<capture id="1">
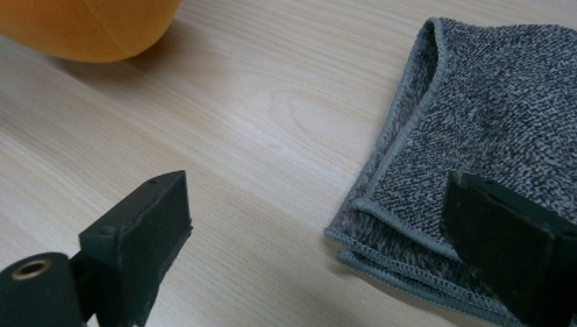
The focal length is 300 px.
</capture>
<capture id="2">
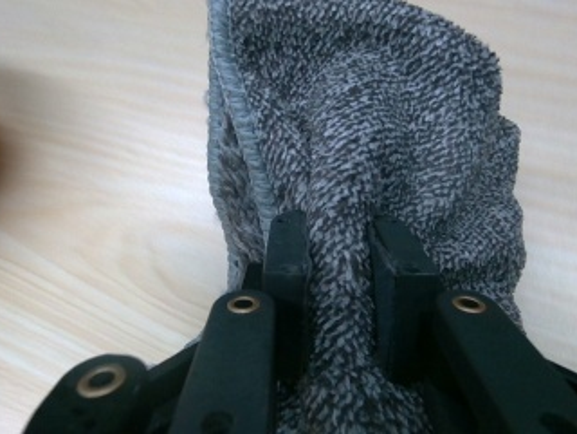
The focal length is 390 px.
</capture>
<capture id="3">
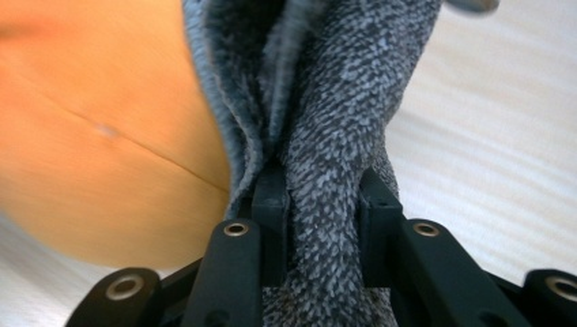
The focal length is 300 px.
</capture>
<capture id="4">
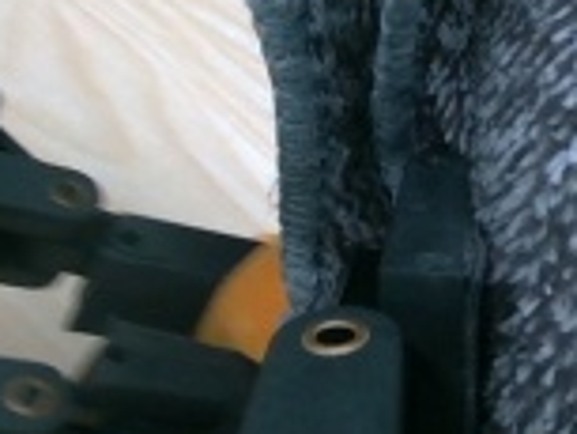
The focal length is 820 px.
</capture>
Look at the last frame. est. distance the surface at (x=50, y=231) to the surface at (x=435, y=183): 5.9 centimetres.
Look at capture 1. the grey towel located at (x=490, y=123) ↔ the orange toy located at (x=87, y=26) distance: 21.4 centimetres.
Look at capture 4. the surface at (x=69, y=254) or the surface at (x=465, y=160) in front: The surface at (x=465, y=160).
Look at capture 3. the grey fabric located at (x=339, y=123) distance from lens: 7.6 centimetres.
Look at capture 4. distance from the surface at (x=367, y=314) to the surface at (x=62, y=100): 22.2 centimetres.
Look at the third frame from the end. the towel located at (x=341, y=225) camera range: 8.9 centimetres.
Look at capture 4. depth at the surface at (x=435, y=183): 8.5 centimetres.
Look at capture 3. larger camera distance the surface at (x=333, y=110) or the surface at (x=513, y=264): The surface at (x=513, y=264).
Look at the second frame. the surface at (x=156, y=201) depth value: 19.7 centimetres.
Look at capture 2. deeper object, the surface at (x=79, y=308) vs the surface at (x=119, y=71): The surface at (x=119, y=71).
